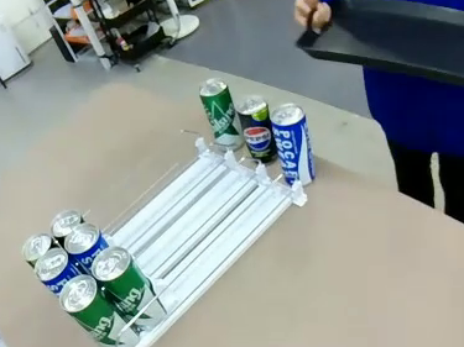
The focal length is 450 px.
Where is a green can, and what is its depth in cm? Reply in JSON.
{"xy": [128, 287], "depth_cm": 54.6}
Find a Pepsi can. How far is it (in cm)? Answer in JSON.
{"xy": [254, 110], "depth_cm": 68.2}
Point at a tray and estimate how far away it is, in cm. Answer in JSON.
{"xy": [441, 43], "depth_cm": 58.5}
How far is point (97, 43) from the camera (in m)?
2.97
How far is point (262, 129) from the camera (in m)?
0.70
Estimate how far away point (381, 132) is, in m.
1.94
